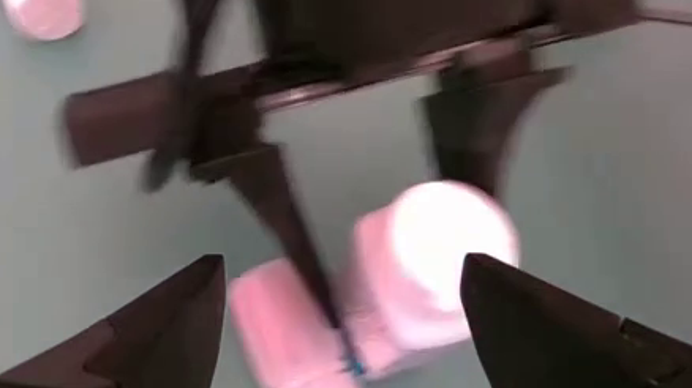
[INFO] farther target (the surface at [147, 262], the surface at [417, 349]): The surface at [147, 262].
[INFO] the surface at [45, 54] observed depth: 9.7 inches.
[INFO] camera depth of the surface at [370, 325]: 6.8 inches.
